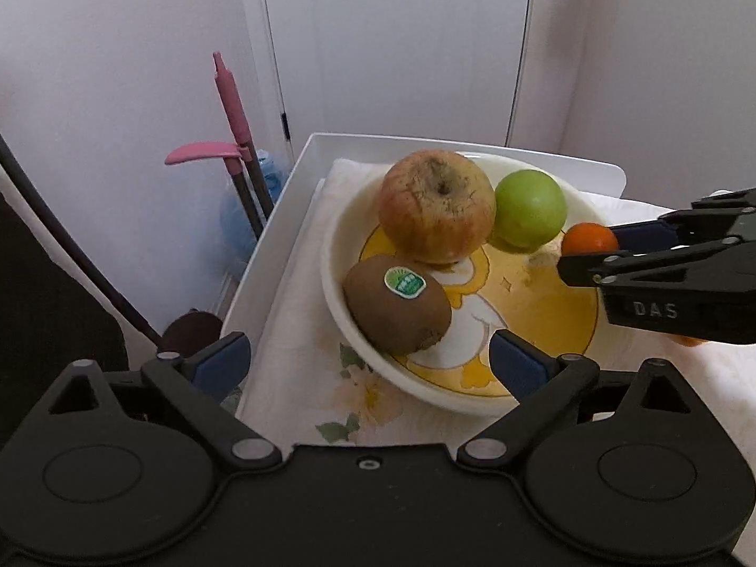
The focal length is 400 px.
Operator: To guard the green apple near (529, 198) against a sideways collision with the brown kiwi, on which side of the green apple near (529, 198) should a bumper go, left or right?
Robot: left
Operator: If the green apple near (529, 198) were pushed toward the left edge of the photo, would it get horizontally farther from the brown kiwi?
Robot: no
Operator: Hit the cream plate near (494, 289) sideways toward the farthest side edge of the frame. Which way is that, right or left?
Robot: left
